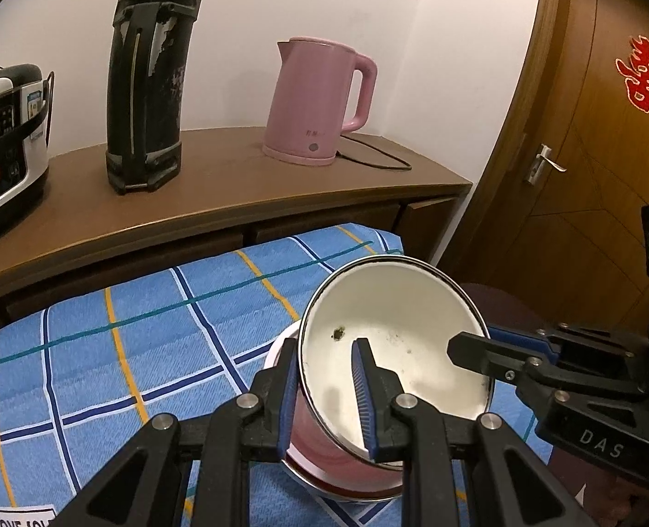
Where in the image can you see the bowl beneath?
(316, 444)

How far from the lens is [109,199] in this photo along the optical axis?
264 mm

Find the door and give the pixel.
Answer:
(609, 150)

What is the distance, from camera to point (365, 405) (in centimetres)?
7.9

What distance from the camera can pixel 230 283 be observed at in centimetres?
27.1

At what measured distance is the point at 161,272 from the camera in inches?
10.32

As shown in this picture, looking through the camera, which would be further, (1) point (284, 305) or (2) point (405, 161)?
(2) point (405, 161)

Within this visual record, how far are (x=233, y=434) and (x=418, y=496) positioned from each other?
0.156 feet

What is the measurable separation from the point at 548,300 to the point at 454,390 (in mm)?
975

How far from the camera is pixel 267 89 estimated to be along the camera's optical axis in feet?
1.970

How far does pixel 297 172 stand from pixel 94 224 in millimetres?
311

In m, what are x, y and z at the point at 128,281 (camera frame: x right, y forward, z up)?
(-0.202, 0.239, -0.018)

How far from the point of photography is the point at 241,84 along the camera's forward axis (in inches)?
21.69

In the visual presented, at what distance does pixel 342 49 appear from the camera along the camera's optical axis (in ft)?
1.203

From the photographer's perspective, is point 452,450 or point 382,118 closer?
point 452,450

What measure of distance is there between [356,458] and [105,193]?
384 millimetres

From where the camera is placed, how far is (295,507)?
5.03 inches

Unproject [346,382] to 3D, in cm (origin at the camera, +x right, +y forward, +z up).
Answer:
(1.2, 14.6, -6.6)

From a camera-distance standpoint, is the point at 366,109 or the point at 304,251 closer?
the point at 304,251
